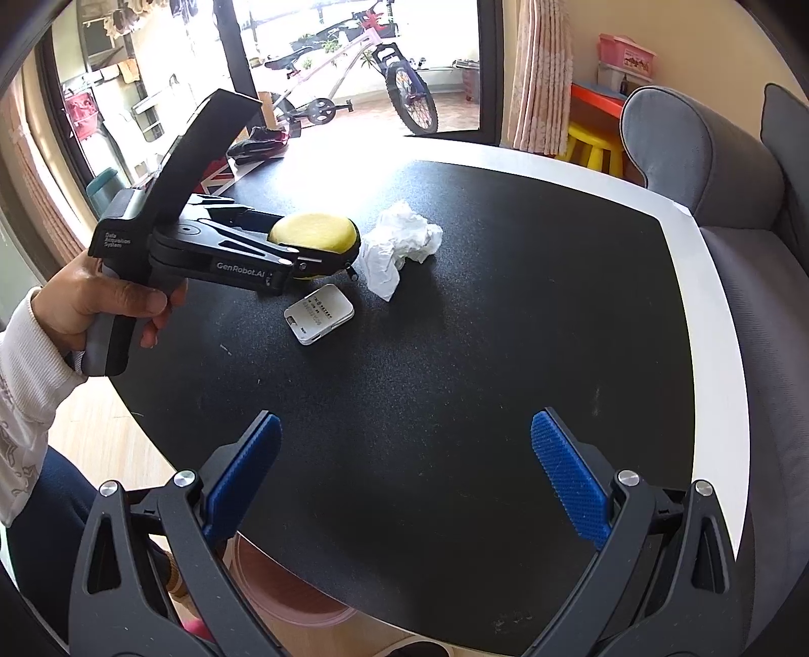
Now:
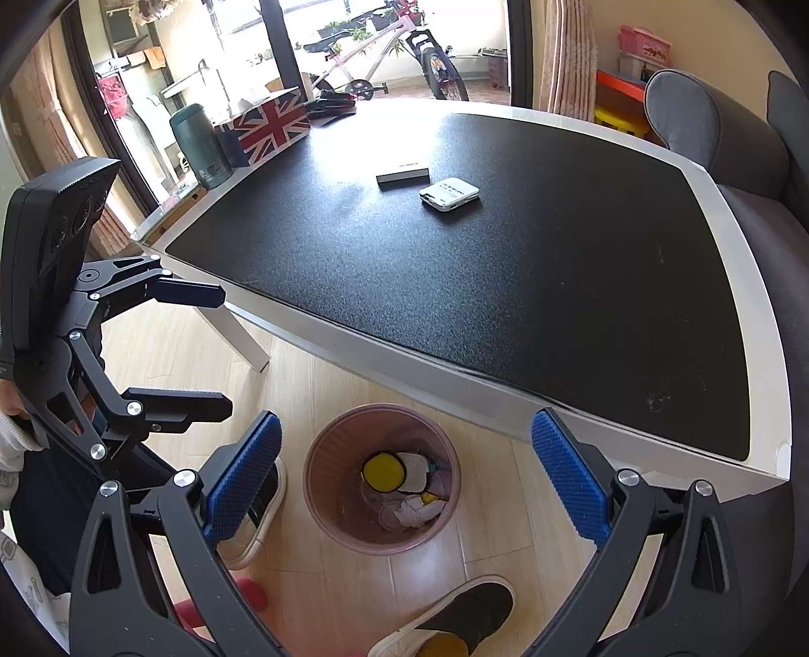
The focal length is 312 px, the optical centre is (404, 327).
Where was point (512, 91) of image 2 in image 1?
[481, 106]
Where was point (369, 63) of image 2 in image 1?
[332, 80]
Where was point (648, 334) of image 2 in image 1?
[529, 544]
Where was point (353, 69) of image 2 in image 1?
[316, 87]
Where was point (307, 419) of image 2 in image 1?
hidden
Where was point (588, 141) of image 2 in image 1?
[539, 191]
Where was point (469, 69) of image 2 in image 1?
[443, 82]
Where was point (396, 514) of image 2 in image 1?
hidden
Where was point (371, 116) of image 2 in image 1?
[293, 163]
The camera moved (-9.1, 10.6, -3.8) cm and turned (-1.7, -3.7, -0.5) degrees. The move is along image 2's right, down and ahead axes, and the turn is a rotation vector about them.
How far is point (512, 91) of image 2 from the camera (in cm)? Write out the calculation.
In image 1: (481, 106)
Lens distortion: too large to triangulate
Depth by eye: about 114.0 cm
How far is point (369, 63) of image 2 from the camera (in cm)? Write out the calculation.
In image 1: (332, 80)
Lens distortion: too large to triangulate
Depth by eye: about 119.7 cm
